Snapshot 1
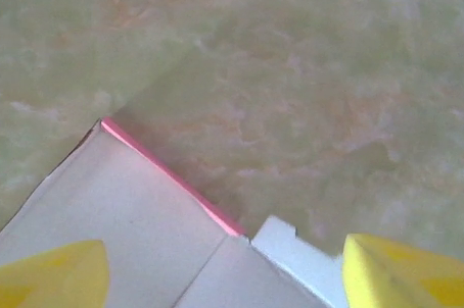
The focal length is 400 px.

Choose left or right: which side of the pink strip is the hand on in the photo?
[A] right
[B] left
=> A
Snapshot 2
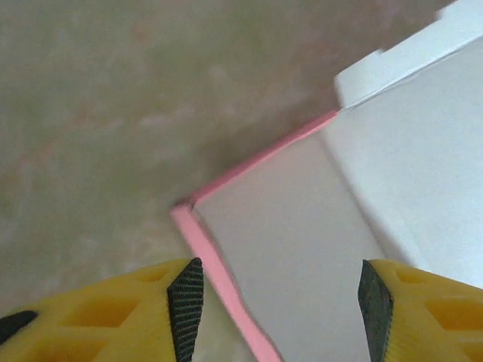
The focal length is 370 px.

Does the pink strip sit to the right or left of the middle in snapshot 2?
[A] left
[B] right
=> B
